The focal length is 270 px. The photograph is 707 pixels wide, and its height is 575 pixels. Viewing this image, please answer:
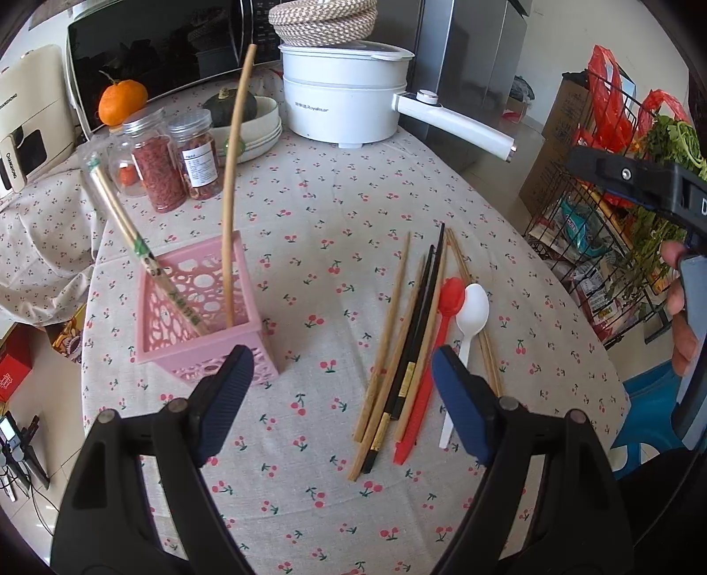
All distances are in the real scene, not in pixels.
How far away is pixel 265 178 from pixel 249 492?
379mm

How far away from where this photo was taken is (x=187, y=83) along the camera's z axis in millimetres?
369

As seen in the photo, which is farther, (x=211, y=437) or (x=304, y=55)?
(x=304, y=55)

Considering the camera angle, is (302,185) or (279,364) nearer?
(279,364)

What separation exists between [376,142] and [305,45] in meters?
0.221

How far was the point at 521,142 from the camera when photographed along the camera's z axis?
57.49 inches

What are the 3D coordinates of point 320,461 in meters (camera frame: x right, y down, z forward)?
(-0.016, 0.137, 0.170)

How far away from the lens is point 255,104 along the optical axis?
1.191 feet

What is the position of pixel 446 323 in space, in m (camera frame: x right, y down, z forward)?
(0.097, 0.042, 0.237)

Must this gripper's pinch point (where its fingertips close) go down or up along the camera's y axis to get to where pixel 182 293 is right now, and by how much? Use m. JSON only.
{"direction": "up", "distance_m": 0.023}

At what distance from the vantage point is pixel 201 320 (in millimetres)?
175

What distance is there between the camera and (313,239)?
0.997 feet

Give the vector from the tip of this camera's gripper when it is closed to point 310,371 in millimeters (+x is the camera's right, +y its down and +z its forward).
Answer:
(-26, 43, 84)

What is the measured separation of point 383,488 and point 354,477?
0.083ft

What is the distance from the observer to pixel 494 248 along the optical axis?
312 millimetres

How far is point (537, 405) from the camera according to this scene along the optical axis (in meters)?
0.188

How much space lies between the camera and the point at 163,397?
0.185m

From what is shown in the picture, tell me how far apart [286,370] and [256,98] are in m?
0.456

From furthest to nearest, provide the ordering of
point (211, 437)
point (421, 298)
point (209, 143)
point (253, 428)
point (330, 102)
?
point (330, 102) → point (209, 143) → point (421, 298) → point (253, 428) → point (211, 437)

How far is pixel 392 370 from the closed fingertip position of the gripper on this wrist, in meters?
0.101

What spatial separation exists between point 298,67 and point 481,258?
38.3 cm

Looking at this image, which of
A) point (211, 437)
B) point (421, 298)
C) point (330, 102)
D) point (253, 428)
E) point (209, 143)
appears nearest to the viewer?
point (211, 437)

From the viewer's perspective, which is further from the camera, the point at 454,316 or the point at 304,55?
the point at 304,55

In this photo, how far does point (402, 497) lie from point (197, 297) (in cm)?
22.3

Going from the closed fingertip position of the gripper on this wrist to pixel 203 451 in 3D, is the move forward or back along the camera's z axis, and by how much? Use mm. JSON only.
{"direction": "back", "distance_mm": 72}

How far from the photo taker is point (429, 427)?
188mm

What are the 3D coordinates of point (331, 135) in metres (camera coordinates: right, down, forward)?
(-0.017, -0.236, 0.405)
